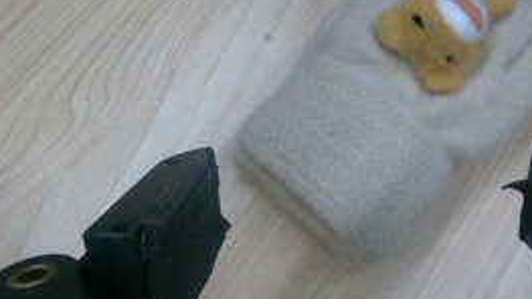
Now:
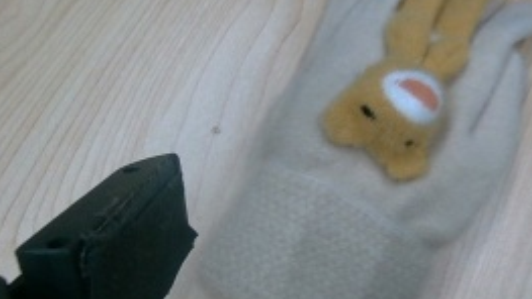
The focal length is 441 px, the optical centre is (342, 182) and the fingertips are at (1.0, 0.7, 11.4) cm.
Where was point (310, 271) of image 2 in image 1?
[342, 150]
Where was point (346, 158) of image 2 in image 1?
[390, 63]
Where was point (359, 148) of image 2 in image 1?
[403, 56]
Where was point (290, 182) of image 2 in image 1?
[337, 72]
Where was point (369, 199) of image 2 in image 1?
[405, 101]
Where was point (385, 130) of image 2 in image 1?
[430, 39]
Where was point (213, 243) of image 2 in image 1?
[257, 115]
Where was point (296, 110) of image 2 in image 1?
[352, 13]
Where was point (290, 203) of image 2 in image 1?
[334, 88]
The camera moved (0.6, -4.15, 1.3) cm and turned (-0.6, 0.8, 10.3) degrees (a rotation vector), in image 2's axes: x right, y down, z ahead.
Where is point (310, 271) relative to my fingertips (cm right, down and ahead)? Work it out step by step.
Match in image 1: (342, 150)
Lens distortion: small
With the camera's turn undone = (342, 150) rotated by (0.6, -0.8, -10.3) degrees = (330, 146)
Shift in y = 146 - 271 = -125 px
Pixels from centre = 146 - 182 = -36 px
Depth = (focal length * move down - pixels from centre * move ahead) / shift = (441 * (-4.15) - (-36) * 1.3) / (-125) = (-1830.15 - (-46.8)) / (-125) = -1783.35 / (-125) = 14.3 cm
Right of the camera = (x - centre x) * depth / focal length = (310 - 342) * 14.3 / 441 = -1.0 cm
Down from the camera = (y - centre y) * depth / focal length = (271 - 182) * 14.3 / 441 = 2.9 cm
Offset = (right, down, depth) - fingertips = (-1.0, 2.9, 14.3) - (1.0, 0.7, 11.4) = (-2.0, 2.2, 2.9) cm
Between the fingers? no
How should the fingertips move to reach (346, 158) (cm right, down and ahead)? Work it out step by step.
Match in image 1: (390, 63)
Lens distortion: small
With the camera's turn undone = (390, 63) rotated by (0.6, -0.8, -10.3) degrees = (361, 52)
Shift in y = 52 - 158 = -106 px
Pixels from centre = 52 - 182 = -130 px
Depth = (focal length * move down - pixels from centre * move ahead) / shift = (441 * (-4.15) - (-130) * 1.3) / (-106) = (-1830.15 - (-169)) / (-106) = -1661.15 / (-106) = 15.7 cm
Right of the camera = (x - centre x) * depth / focal length = (346 - 342) * 15.7 / 441 = 0.1 cm
Down from the camera = (y - centre y) * depth / focal length = (158 - 182) * 15.7 / 441 = -0.9 cm
Offset = (right, down, depth) - fingertips = (0.1, -0.9, 15.7) - (1.0, 0.7, 11.4) = (-0.9, -1.6, 4.3) cm
Between the fingers? no
